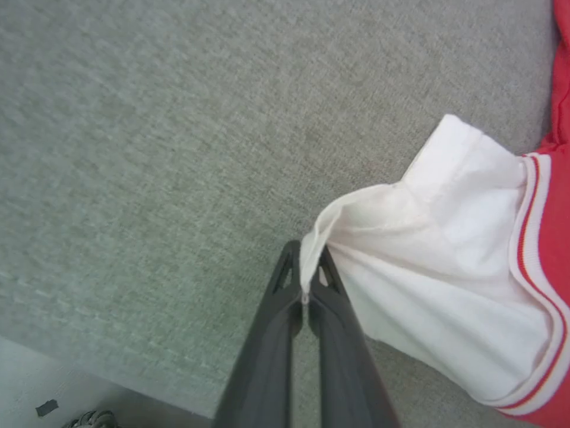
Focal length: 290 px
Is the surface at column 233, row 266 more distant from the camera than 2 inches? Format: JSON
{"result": true}

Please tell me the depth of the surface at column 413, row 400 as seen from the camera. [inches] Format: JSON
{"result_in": 5.0}

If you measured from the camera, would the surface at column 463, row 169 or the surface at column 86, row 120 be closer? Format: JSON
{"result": "surface at column 86, row 120"}

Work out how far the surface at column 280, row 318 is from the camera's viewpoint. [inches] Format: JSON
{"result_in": 2.8}

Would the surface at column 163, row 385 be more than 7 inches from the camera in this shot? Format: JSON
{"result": false}

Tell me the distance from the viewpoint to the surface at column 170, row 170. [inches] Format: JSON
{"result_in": 3.9}

